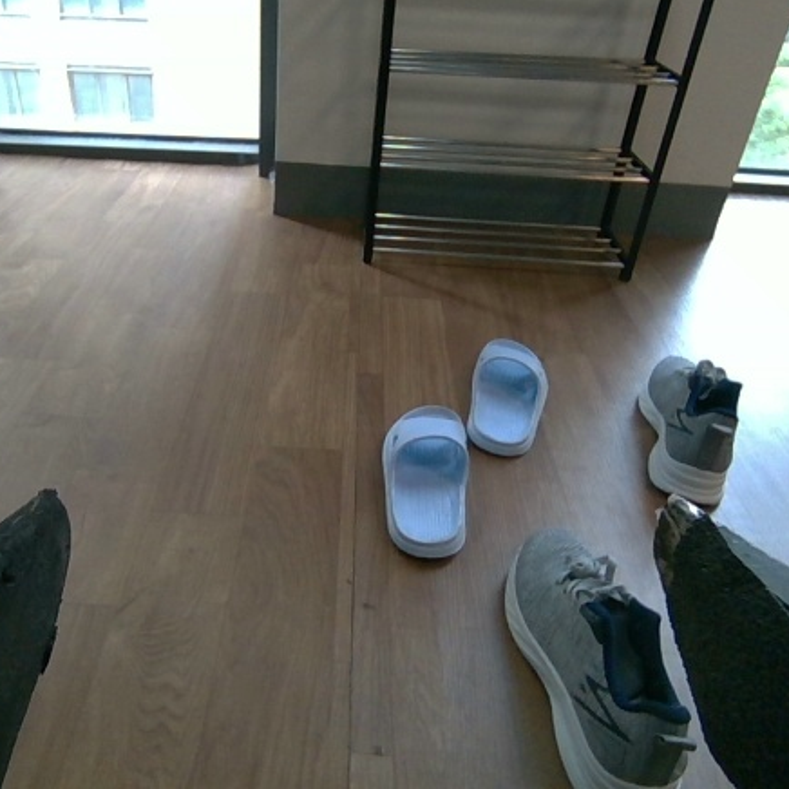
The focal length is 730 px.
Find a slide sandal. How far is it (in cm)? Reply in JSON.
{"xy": [426, 446], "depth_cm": 78.2}
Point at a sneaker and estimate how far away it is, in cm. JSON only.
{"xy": [590, 639], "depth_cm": 56.3}
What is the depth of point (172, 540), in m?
0.763
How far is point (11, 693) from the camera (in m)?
0.087
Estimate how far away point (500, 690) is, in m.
0.626
